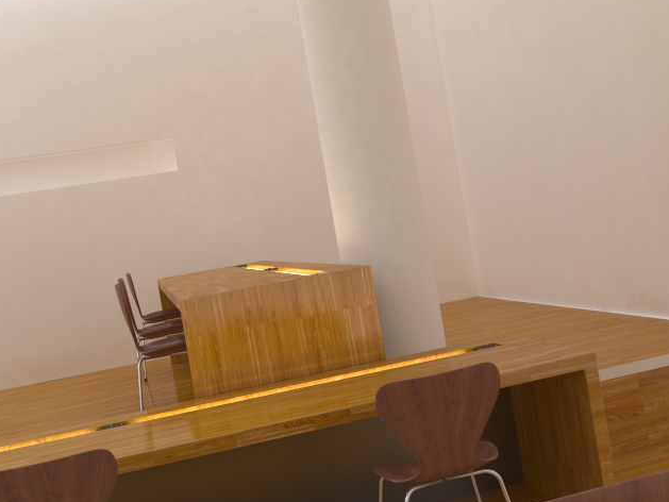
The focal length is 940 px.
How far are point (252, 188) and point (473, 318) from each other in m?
2.08

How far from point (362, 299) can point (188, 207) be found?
12.2ft

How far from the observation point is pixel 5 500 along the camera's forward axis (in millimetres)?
2479

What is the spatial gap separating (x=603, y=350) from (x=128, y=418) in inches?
87.3

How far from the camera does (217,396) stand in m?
3.60

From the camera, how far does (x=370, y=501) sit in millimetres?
3722

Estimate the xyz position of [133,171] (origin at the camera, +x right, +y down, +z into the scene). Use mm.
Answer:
(-1551, -615, 7380)

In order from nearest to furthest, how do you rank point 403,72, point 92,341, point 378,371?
1. point 378,371
2. point 92,341
3. point 403,72

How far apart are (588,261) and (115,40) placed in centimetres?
387

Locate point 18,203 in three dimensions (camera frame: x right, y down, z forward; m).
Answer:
(-2.29, -0.35, 7.00)

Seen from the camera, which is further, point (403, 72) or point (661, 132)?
point (403, 72)

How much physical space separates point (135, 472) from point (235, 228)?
12.8 ft

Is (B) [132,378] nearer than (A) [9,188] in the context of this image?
Yes

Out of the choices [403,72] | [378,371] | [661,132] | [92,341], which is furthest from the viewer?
[403,72]

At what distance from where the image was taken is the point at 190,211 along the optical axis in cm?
725

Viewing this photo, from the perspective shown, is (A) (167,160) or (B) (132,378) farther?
(A) (167,160)

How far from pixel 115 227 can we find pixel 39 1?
175 cm

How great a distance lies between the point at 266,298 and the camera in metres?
3.69

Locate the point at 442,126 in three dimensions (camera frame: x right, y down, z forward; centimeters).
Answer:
(89, -103, 768)

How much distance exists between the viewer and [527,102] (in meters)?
6.21

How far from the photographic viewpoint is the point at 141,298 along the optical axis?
283 inches

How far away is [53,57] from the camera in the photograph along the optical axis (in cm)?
705

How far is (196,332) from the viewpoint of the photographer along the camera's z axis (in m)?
3.64
